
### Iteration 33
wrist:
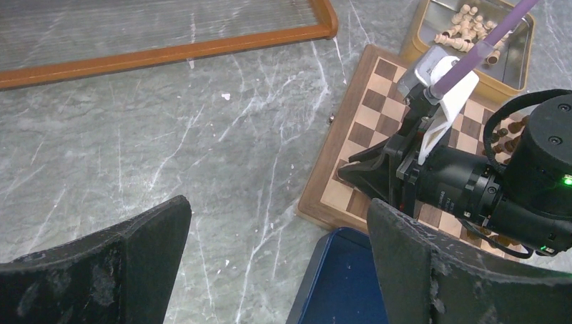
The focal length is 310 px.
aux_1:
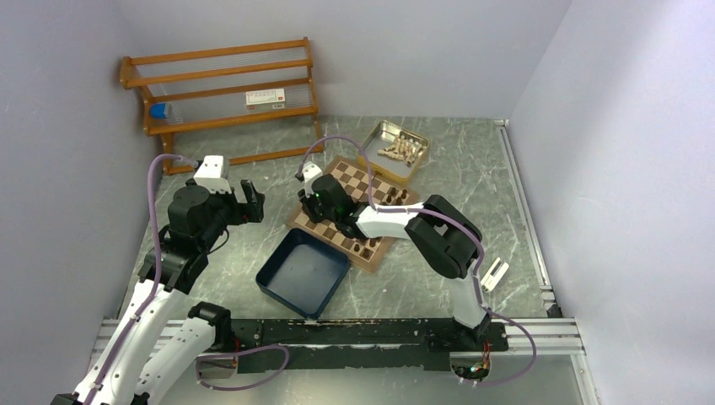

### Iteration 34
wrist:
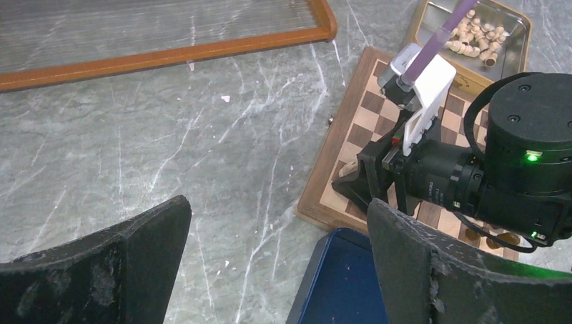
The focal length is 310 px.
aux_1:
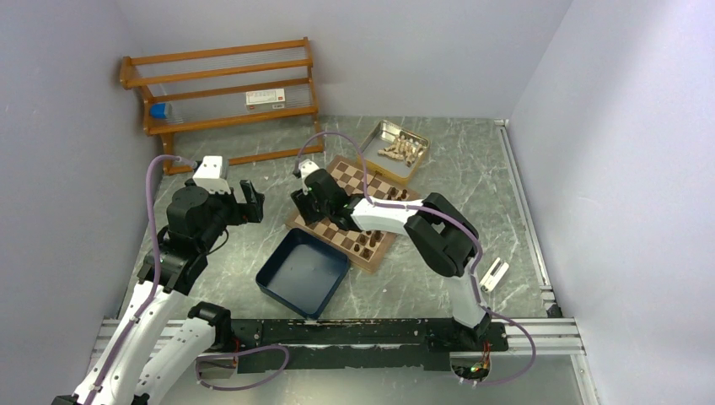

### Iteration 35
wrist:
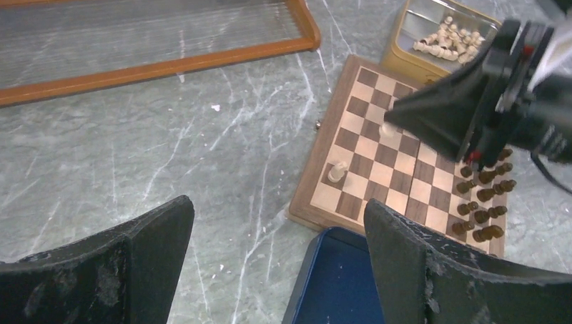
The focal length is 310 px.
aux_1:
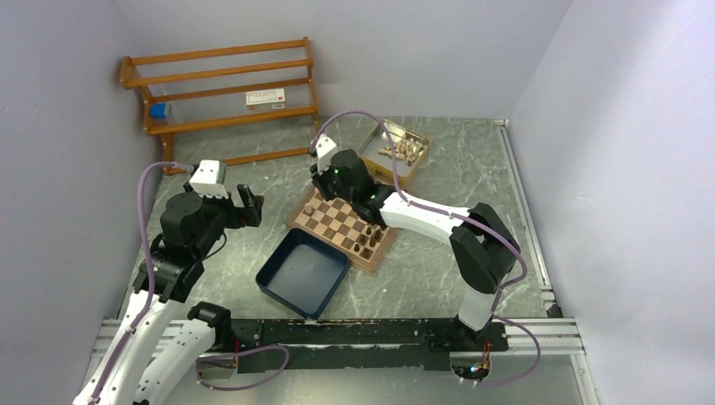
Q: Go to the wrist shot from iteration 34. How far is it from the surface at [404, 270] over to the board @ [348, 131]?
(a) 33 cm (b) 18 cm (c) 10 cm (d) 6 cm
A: a
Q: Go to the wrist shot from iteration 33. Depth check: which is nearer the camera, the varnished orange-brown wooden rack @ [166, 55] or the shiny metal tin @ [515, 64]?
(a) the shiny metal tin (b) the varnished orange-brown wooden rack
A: b
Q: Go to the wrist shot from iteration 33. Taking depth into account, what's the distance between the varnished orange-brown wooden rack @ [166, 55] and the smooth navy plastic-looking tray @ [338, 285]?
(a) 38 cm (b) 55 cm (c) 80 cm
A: a
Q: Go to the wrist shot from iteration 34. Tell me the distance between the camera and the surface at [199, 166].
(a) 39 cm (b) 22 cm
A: a
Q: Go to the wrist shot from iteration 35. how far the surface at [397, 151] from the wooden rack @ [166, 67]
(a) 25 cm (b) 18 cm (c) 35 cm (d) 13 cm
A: c
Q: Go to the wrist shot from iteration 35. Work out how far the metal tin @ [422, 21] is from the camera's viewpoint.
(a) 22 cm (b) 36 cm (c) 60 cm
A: c
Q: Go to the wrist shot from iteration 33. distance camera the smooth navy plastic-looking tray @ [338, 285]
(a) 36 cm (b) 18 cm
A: a
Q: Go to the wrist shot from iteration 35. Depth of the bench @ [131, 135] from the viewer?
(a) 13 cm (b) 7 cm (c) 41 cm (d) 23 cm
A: c
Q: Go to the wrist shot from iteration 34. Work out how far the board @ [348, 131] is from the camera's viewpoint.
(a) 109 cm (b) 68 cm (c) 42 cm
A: c
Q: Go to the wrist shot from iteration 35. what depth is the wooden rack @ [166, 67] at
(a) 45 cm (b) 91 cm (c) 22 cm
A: a
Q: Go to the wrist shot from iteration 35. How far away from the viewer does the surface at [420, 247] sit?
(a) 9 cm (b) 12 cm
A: a
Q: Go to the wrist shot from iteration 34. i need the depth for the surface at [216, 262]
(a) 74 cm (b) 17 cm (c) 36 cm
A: c
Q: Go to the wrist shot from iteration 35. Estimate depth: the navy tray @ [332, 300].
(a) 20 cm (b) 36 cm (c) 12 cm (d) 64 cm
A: b
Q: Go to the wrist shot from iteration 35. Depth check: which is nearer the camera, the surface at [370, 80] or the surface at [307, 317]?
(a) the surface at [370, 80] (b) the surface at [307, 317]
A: b
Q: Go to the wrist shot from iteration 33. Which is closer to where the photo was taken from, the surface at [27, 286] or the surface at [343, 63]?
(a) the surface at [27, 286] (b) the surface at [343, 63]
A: a
